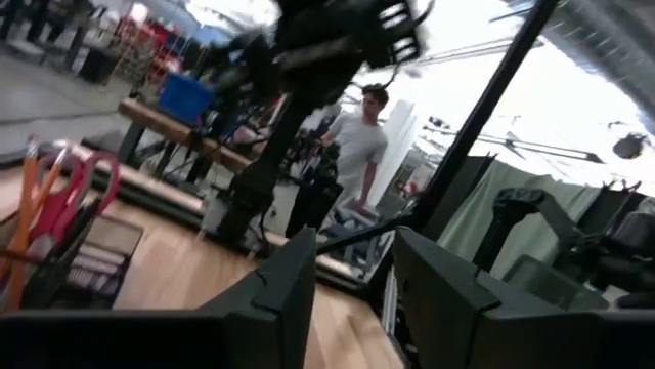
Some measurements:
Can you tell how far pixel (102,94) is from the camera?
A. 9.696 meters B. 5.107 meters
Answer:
B.
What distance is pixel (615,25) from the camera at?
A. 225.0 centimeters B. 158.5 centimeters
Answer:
A.
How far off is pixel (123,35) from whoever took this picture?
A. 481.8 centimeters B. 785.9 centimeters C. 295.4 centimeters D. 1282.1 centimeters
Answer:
A.
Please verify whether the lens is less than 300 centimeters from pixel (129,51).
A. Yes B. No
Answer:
B.
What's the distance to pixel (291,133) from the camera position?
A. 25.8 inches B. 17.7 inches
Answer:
A.
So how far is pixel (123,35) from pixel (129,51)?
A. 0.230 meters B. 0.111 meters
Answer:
A.
